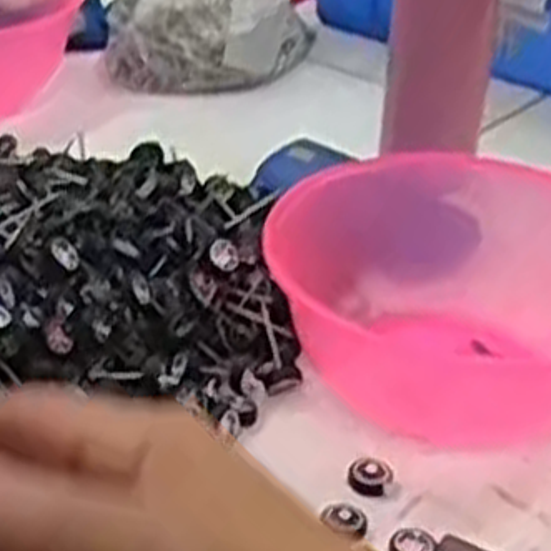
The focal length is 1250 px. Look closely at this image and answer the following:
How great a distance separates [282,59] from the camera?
1003 millimetres

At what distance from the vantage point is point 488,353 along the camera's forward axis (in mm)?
685

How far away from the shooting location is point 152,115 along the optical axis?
3.163ft

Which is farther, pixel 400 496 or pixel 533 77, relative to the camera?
pixel 533 77

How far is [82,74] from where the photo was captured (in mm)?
998

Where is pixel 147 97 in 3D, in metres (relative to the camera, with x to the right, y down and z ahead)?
(-0.098, -0.135, 0.968)

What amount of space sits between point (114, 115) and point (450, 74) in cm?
28.5

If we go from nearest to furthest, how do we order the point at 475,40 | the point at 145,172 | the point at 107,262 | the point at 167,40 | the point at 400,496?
the point at 400,496 < the point at 107,262 < the point at 145,172 < the point at 475,40 < the point at 167,40

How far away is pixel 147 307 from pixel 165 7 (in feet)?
1.529

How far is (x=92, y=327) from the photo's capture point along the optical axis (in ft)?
2.000

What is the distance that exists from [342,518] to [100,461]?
9.59 inches

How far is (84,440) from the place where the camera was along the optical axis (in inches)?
12.88

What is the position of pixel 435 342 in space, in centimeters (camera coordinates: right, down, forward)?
(8.5, 3.6, 68.6)

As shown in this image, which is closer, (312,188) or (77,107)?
(312,188)

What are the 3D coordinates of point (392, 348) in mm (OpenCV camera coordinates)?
(62, 40, 686)

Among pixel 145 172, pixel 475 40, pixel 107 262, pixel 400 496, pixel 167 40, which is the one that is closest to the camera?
pixel 400 496

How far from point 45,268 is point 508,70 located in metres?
0.532

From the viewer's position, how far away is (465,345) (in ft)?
2.256

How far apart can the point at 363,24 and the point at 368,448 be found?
555 millimetres

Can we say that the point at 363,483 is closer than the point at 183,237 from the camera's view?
Yes

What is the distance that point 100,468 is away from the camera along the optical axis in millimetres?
323

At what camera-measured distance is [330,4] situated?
1104 mm

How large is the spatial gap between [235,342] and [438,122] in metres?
0.256
